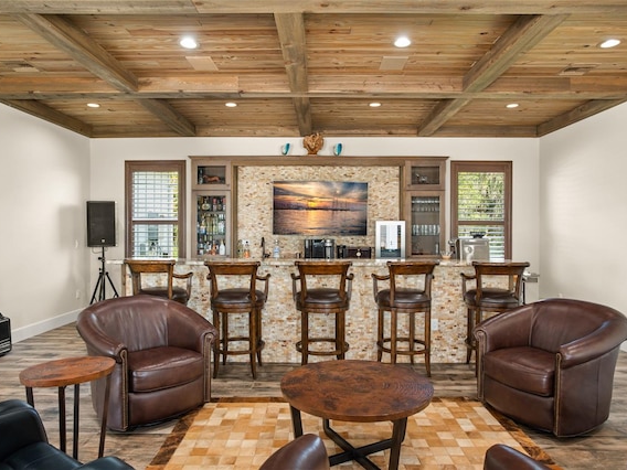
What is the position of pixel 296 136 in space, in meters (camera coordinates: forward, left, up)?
(6.93, 0.28, 1.62)

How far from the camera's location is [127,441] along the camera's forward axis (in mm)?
2774

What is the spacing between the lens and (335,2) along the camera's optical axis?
2745 mm

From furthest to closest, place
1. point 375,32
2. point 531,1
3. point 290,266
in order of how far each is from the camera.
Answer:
point 290,266 → point 375,32 → point 531,1

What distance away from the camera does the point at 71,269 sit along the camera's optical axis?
6518 mm

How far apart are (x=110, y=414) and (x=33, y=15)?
2.88m

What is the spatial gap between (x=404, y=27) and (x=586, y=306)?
261cm

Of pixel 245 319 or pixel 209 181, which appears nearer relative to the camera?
pixel 245 319

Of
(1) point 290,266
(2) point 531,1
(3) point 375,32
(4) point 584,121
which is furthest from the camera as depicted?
(4) point 584,121

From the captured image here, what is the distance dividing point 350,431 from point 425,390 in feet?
2.40

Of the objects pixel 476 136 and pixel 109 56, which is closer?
pixel 109 56

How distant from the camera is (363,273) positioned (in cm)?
441

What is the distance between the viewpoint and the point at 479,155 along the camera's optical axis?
691 cm

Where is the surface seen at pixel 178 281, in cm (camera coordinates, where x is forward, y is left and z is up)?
(448, 143, -50)

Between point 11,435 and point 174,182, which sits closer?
point 11,435

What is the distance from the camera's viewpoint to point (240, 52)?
13.1ft

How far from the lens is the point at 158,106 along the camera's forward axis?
5413 millimetres

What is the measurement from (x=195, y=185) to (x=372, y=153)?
9.47ft

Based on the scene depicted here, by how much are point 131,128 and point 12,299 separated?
10.2ft

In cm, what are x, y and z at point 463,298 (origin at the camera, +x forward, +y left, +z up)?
(441, -157, -67)

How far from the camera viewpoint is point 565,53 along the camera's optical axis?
400 cm

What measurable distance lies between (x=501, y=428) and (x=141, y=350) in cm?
268

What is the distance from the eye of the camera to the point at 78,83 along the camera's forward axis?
4.73 meters
